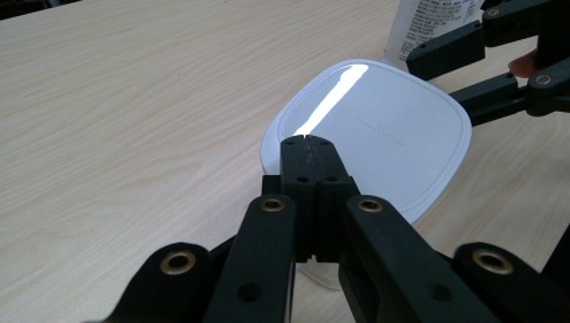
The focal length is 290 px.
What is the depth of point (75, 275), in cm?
19.5
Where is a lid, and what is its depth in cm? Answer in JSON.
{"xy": [394, 124], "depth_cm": 11.7}
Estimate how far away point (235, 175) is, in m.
0.250
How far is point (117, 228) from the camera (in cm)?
21.6
